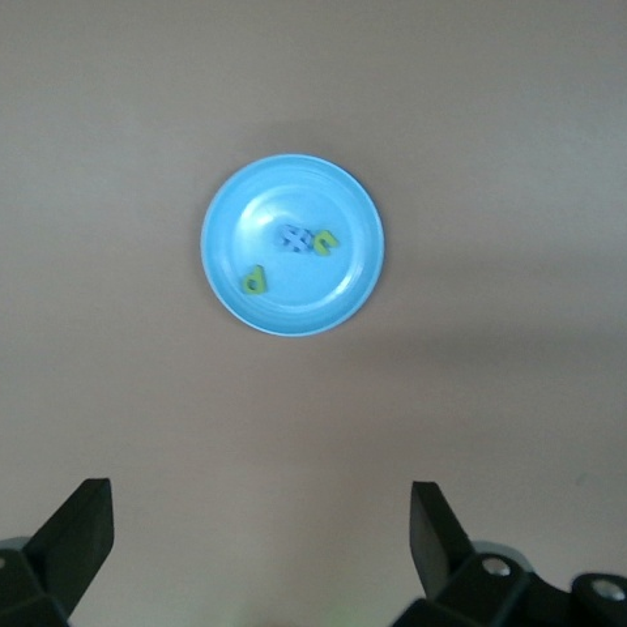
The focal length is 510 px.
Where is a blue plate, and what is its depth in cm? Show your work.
Location: (293, 238)
Edge pixels: (201, 244), (383, 244)
Size in pixels = 383 - 201 = 182 px
Actual size ≈ 20.0 cm
Distance from the camera = focal length · actual size / size in pixels = 510 · 20.0 / 182 = 56.0 cm
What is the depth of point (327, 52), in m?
0.540
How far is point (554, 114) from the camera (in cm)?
54.7
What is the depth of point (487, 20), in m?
0.530
